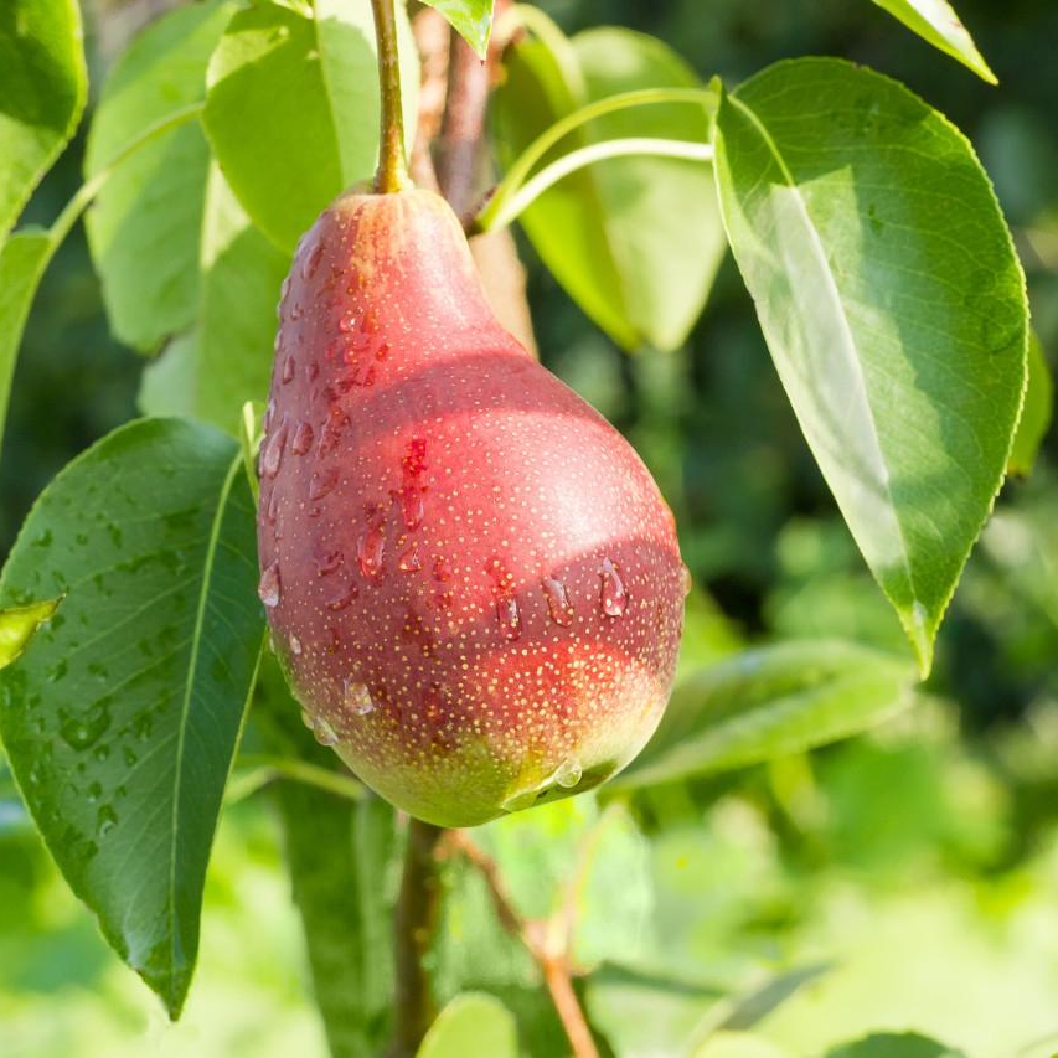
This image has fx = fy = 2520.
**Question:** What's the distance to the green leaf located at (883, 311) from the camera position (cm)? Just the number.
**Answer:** 37.7

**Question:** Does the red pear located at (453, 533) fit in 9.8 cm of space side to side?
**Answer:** yes

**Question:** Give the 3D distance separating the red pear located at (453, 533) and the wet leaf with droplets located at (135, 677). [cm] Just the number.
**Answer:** 6.9

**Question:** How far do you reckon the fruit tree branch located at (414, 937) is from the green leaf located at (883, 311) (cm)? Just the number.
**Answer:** 15.9

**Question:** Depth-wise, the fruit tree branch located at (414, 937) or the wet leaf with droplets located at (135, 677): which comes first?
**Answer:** wet leaf with droplets

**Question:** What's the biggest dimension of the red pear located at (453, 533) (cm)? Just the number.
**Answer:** 9.1

